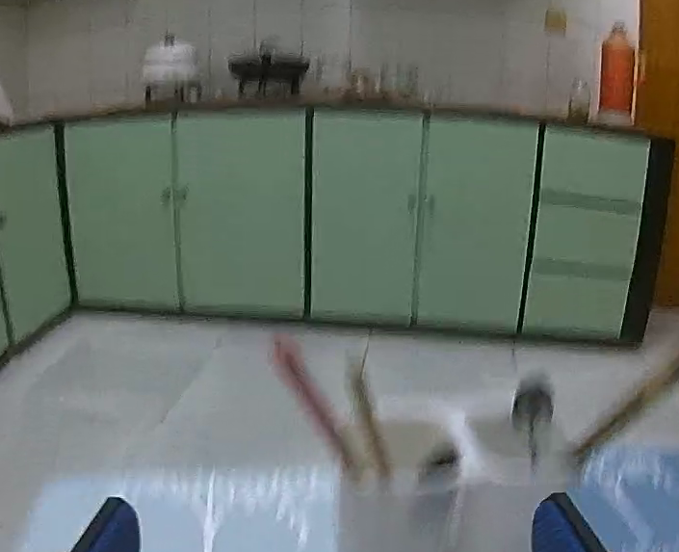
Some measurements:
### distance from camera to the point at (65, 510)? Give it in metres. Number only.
0.42

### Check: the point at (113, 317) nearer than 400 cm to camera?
yes

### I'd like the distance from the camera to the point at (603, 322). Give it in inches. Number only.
75

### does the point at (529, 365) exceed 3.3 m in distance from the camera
no

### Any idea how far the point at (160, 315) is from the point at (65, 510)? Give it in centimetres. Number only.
183

